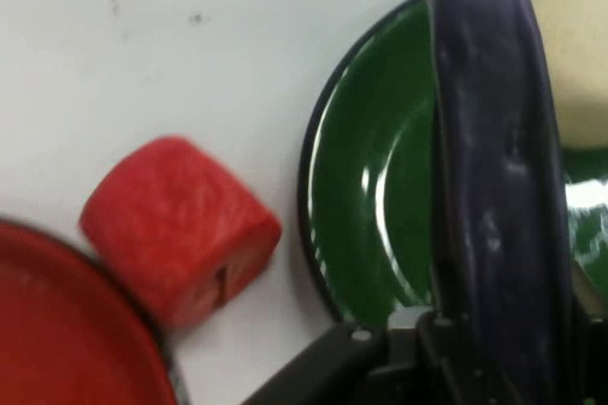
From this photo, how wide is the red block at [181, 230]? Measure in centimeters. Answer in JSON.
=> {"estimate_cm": 7.5}
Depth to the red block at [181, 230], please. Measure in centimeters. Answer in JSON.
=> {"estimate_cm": 27.8}
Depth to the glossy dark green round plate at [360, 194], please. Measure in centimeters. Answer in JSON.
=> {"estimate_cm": 32.4}
